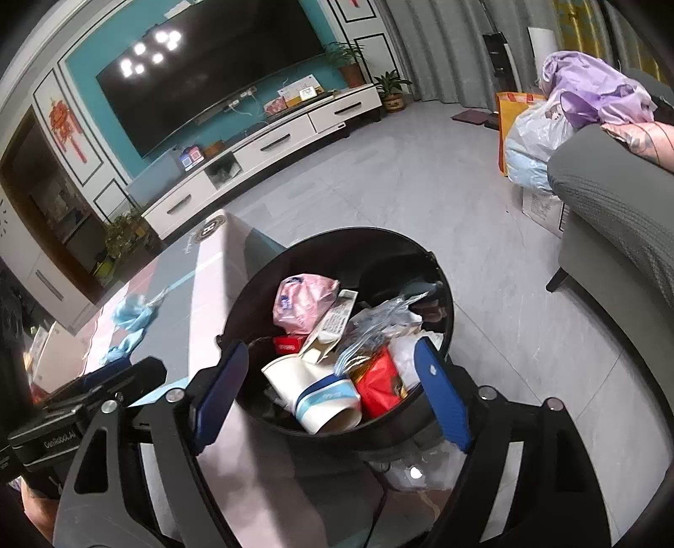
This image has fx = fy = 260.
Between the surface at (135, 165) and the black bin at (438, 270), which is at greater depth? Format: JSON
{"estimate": "surface at (135, 165)"}
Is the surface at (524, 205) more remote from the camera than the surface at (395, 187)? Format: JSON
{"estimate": false}
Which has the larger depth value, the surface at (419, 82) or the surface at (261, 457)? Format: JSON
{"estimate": "surface at (419, 82)"}
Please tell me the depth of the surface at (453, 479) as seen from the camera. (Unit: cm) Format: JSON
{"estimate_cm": 36}
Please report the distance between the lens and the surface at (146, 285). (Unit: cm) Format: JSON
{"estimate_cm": 46}
